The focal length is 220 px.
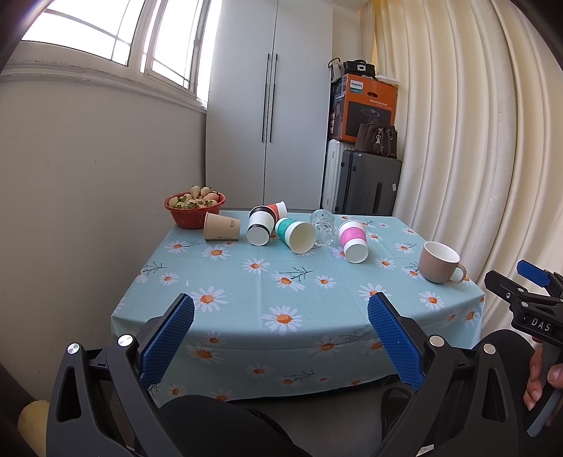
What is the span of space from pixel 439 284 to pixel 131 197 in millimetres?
1038

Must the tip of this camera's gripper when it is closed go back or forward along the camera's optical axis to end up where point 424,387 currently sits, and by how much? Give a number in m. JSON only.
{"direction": "back", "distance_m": 0.087}

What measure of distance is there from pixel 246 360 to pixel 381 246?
454 mm

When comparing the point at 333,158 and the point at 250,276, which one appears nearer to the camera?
the point at 250,276

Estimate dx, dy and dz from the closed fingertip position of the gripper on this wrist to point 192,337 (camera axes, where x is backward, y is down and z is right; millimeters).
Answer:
(-149, 118, -135)

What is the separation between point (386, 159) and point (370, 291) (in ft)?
3.944

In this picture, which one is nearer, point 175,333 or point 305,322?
point 175,333

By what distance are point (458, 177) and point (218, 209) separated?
1.147 meters

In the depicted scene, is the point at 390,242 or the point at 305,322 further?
the point at 390,242

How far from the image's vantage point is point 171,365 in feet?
0.984

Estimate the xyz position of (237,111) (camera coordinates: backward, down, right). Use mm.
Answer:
(-1514, -990, -364)

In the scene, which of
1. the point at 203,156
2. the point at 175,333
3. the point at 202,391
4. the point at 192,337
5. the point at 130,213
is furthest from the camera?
the point at 203,156

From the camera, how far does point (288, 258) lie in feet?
1.578

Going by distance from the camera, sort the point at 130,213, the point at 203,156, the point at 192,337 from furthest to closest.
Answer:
the point at 203,156 > the point at 130,213 > the point at 192,337

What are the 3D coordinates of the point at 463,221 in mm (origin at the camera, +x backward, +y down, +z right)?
(-843, -69, 938)

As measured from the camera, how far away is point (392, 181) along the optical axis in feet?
4.407

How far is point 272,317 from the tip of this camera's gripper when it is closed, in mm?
209

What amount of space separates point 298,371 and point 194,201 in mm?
465

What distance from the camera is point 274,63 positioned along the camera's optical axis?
1.349 m

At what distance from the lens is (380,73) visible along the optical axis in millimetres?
1389

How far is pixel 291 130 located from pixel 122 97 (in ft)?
4.426

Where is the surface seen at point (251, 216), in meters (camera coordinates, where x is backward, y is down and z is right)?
(-0.553, -0.048, -0.080)

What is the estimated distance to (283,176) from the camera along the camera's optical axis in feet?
5.878

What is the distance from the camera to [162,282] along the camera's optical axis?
362mm

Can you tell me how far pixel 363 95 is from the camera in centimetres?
126.6

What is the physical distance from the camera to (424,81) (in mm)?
906

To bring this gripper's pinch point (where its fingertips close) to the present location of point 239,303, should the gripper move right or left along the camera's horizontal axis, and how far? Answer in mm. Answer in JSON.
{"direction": "left", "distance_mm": 71}
